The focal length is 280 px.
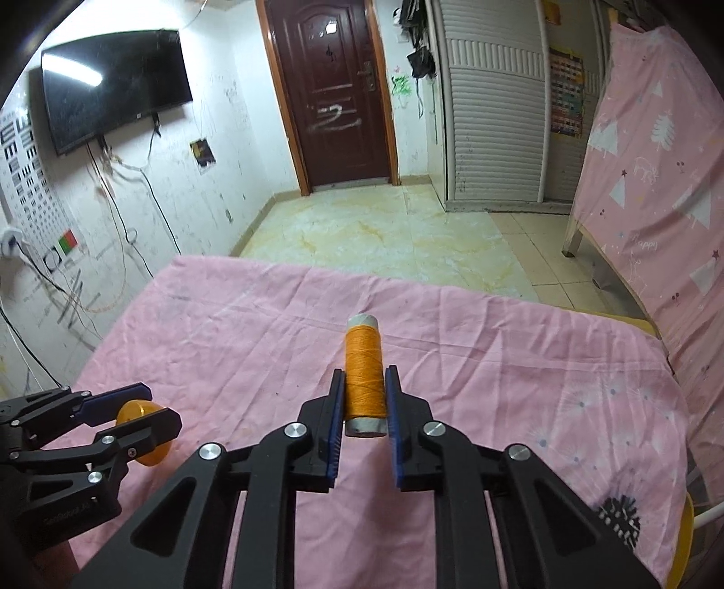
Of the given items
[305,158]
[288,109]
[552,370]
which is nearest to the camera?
[552,370]

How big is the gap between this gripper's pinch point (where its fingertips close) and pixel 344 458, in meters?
0.045

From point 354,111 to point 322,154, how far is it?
0.482 metres

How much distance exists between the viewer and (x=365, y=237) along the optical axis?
5.595 feet

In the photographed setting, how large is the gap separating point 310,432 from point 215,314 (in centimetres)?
19.5

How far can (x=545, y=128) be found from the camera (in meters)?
1.262

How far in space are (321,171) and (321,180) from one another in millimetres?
87

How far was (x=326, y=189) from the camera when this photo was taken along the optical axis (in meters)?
2.383

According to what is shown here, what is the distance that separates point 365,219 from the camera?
1.879 metres

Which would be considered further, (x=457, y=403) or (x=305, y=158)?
(x=305, y=158)

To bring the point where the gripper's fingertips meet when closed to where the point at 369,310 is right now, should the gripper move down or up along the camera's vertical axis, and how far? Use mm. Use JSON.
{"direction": "up", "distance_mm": 36}

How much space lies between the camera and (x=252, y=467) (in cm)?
6.2

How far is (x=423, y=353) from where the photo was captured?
0.173m

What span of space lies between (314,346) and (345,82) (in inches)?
92.34

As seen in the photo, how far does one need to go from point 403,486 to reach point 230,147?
2200mm

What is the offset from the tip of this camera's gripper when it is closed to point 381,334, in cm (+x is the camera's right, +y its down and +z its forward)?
(1.1, -2.0, 6.0)

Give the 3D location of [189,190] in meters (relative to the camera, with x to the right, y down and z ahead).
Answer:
(-0.981, -0.667, 1.238)

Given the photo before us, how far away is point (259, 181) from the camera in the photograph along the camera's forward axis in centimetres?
209.6

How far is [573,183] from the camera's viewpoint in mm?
1540

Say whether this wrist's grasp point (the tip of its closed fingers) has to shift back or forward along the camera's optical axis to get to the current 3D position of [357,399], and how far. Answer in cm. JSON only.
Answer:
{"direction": "back", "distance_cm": 2.2}

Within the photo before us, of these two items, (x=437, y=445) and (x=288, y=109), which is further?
(x=288, y=109)

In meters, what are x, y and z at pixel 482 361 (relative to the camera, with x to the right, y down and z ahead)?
(0.074, 0.032, 0.160)

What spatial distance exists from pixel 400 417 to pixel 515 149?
199.8 cm

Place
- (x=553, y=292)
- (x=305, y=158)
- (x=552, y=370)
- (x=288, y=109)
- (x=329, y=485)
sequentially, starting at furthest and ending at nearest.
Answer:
(x=305, y=158) → (x=288, y=109) → (x=553, y=292) → (x=552, y=370) → (x=329, y=485)

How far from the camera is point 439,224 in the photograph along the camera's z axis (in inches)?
67.79

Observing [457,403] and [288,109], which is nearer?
[457,403]

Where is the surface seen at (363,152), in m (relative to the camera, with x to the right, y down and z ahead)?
(-0.001, -1.340, 2.117)
